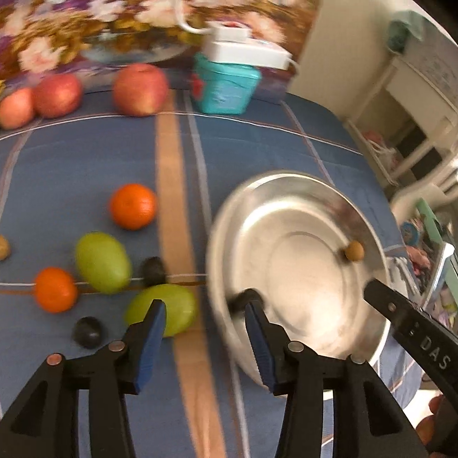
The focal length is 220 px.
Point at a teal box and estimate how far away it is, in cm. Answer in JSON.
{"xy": [222, 88], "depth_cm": 23.4}
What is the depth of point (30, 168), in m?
0.186
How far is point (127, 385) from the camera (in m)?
0.061
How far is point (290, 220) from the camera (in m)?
0.230
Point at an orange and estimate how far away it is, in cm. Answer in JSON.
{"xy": [134, 202], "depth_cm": 16.8}
